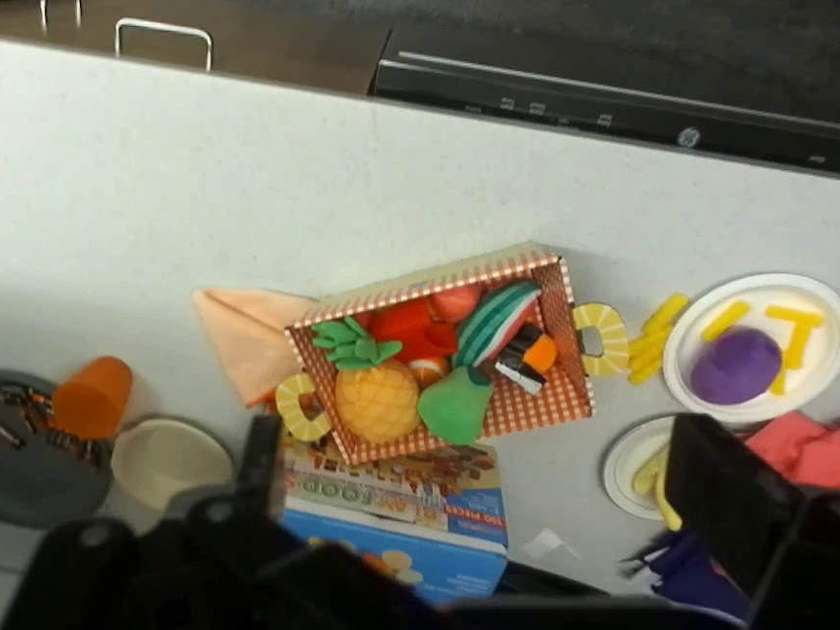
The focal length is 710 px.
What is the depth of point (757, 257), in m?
0.702
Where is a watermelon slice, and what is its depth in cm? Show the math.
Pixel: (501, 323)
Edge pixels: (454, 365), (533, 282)
Size in pixels = √((533 − 454)² + (365 − 282)²) = 115 px
Actual size ≈ 11.5 cm
Distance from the camera = focal length × actual size / size in pixels = 710 × 11.5 / 115 = 71.0 cm
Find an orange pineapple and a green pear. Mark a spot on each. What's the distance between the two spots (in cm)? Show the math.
Orange pineapple: at (376, 402), depth ≈ 71.2 cm
Green pear: at (456, 403), depth ≈ 70.5 cm
Difference across the image ≈ 7.8 cm
Depth difference = 71.2 − 70.5 = 0.7 cm
Distance = √(difference across the image² + depth difference²) = √(7.8² + 0.7²) = 7.8 cm
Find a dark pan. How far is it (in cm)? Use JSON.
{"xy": [10, 476], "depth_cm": 95.6}
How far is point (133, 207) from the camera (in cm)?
75.3
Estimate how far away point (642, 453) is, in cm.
81.2
